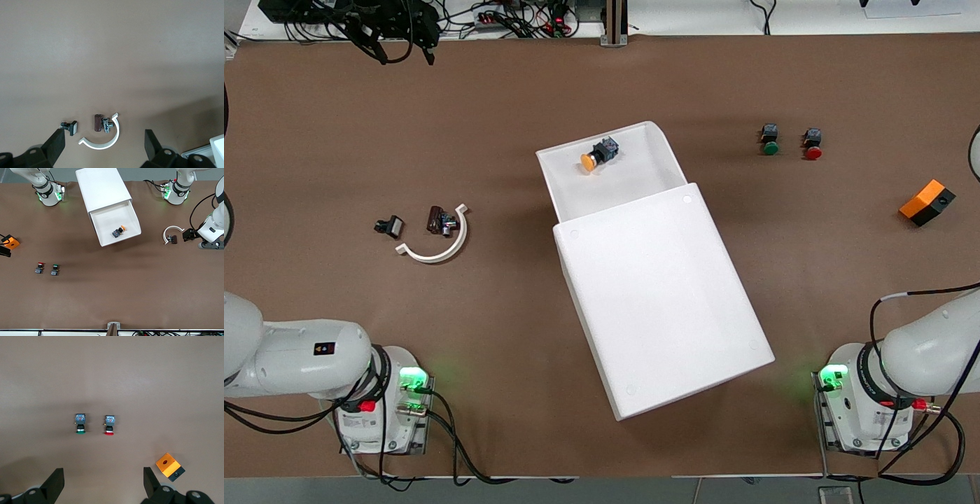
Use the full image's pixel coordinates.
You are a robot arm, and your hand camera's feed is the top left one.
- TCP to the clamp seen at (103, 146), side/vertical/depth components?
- The fingertips need to go 27 millimetres left, 218 millimetres down and 366 millimetres forward.
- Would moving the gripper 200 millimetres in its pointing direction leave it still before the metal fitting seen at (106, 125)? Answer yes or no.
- Yes
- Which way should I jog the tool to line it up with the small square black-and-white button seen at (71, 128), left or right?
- Going by the photo, left.
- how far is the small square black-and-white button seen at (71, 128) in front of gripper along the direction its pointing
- 344 millimetres or so.
